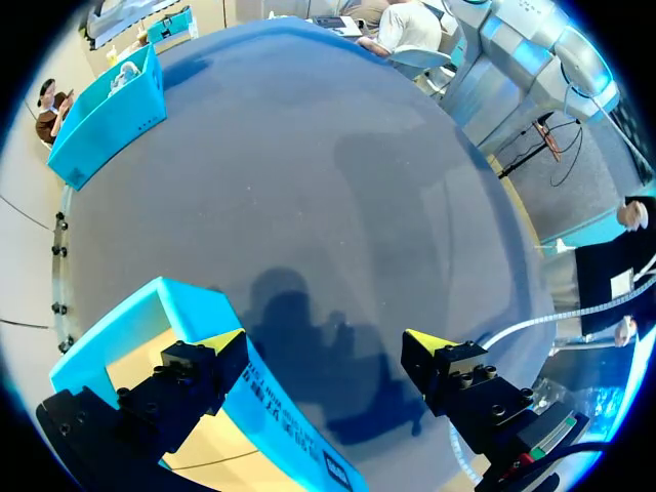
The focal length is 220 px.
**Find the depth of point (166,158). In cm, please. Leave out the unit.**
28.8

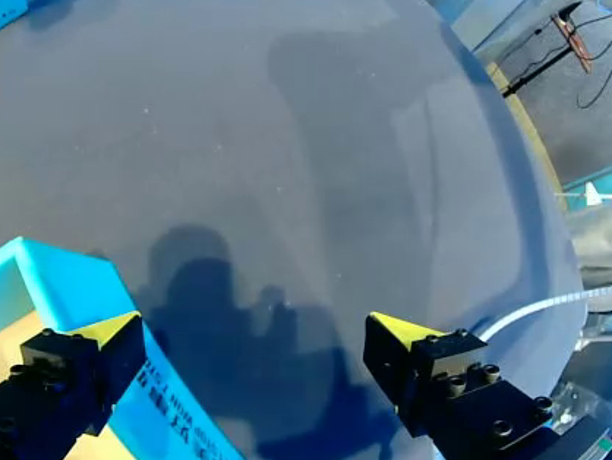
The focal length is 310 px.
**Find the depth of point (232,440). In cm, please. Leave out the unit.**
23.9

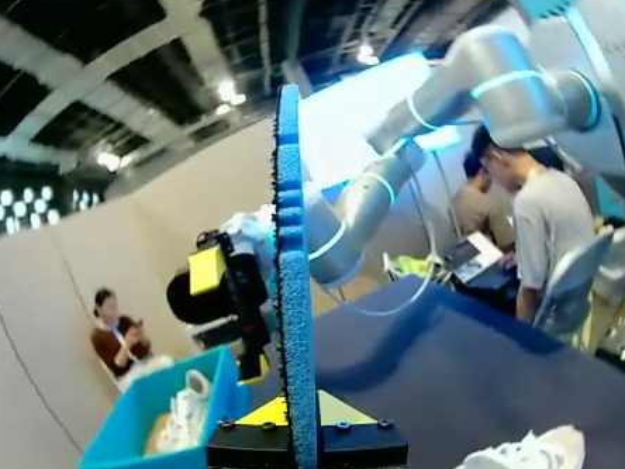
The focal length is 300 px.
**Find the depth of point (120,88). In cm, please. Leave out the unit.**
350.6

